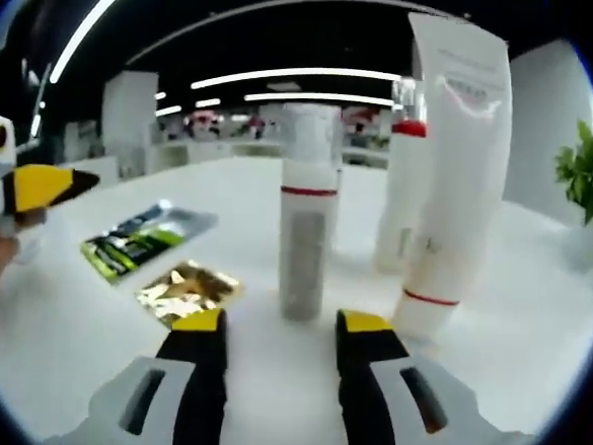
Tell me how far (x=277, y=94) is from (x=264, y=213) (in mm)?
4279

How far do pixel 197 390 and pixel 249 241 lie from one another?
0.601 feet

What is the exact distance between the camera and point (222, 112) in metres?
3.81

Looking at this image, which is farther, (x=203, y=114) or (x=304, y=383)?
(x=203, y=114)

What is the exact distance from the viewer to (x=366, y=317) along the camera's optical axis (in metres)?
0.10

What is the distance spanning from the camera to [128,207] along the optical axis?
0.29 meters

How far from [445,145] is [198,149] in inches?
122.17

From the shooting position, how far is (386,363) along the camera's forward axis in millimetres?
62

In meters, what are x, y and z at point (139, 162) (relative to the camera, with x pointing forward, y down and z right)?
(2.982, -1.061, -2.783)

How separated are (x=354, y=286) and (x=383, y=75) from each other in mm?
4461

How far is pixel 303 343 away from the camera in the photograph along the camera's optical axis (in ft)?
0.38

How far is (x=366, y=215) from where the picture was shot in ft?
1.07

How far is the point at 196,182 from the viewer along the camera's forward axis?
45.7 cm

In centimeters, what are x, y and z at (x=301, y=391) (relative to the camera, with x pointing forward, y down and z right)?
(8.5, 8.6, 0.4)

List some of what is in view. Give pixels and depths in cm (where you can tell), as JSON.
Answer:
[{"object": "bottle", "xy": [304, 219], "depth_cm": 10.7}, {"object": "tube", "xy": [453, 178], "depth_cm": 7.9}, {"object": "table", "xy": [529, 361]}]

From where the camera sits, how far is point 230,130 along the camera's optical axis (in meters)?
3.89

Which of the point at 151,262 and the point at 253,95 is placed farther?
the point at 253,95

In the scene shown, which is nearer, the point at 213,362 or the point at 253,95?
the point at 213,362
